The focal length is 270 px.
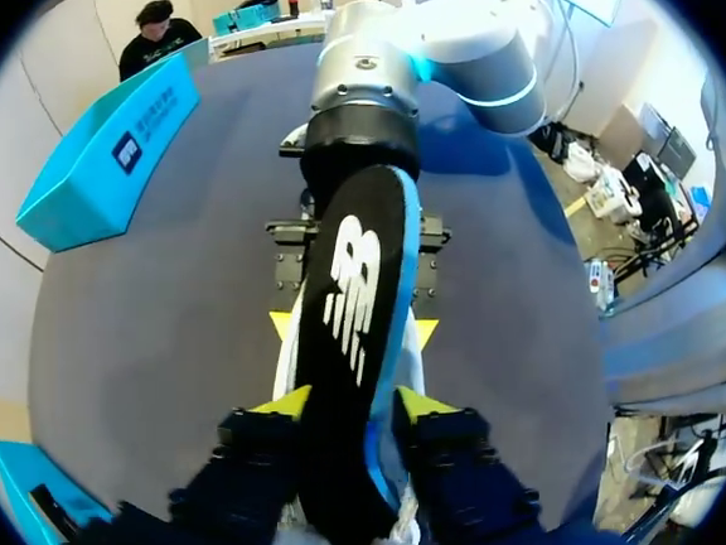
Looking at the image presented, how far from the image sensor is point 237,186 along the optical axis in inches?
11.85

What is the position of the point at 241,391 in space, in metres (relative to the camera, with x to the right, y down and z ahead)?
(-0.109, 0.106, 0.204)

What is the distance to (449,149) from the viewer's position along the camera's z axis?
13.33 inches

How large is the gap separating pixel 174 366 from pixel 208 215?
0.594ft

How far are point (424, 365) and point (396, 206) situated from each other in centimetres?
16.8

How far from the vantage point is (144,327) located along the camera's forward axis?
0.22 m

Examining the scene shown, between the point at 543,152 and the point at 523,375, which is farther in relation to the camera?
the point at 543,152

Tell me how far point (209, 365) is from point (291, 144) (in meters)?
0.21

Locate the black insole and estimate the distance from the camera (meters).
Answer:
[352, 294], 0.106 meters

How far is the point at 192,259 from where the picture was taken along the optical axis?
10.11 inches

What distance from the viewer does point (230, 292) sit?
0.24 m

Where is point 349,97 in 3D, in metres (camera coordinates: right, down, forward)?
(-0.009, -0.132, 0.169)

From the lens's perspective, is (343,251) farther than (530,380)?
No

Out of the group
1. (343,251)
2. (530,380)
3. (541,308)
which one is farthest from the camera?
(541,308)

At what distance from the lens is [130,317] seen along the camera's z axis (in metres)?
0.22

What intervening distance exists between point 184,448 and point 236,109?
0.53 meters

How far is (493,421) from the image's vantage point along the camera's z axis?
197 mm

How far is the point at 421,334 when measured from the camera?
17.4 cm
